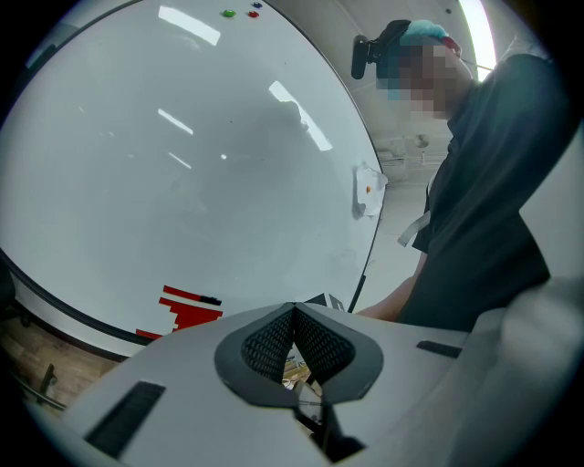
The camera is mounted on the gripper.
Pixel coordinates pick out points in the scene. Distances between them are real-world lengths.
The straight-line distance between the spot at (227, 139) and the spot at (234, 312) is 0.296 m.
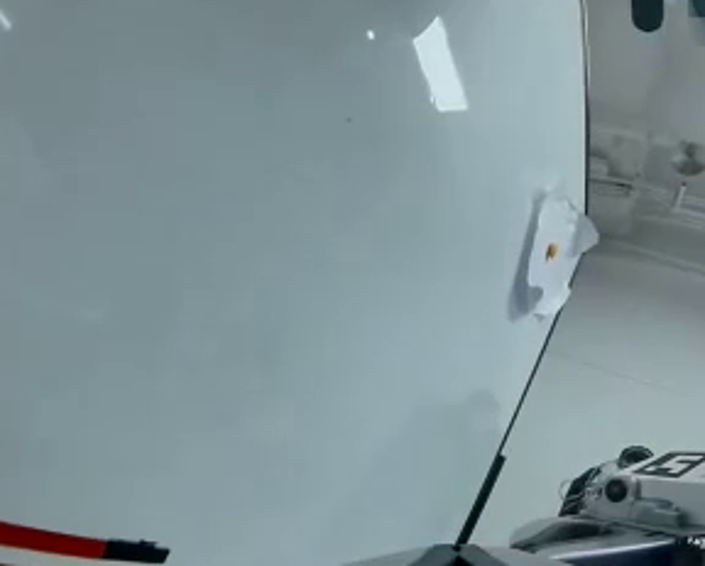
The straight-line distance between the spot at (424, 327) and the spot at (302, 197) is 0.179 m.
